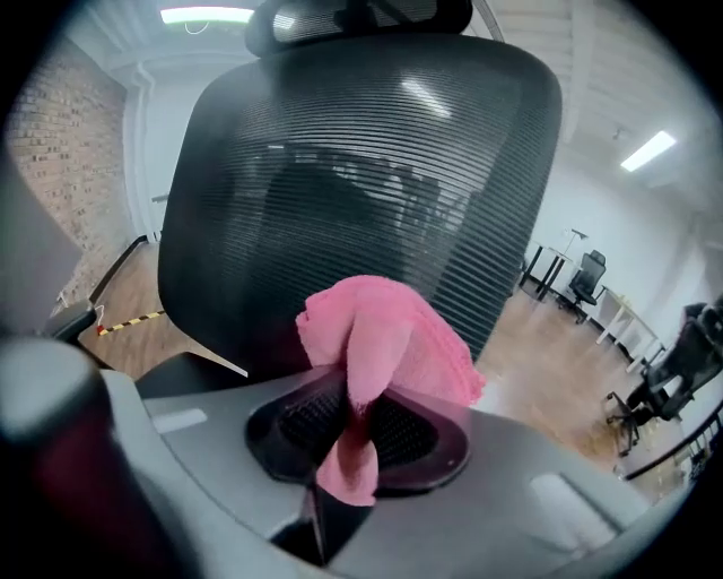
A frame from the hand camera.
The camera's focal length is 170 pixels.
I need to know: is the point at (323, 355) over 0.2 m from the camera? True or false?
false
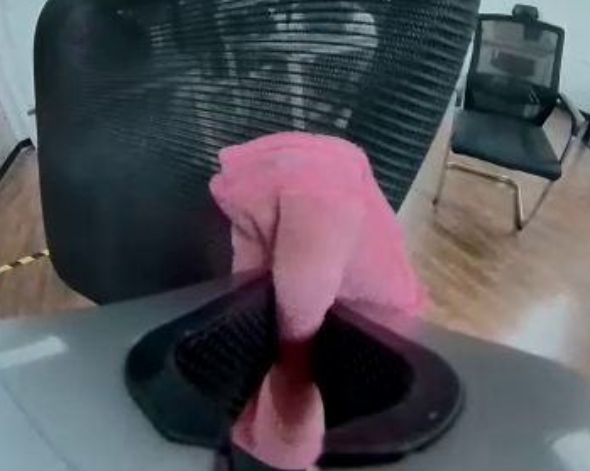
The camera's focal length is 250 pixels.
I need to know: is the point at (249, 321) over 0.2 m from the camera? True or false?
false
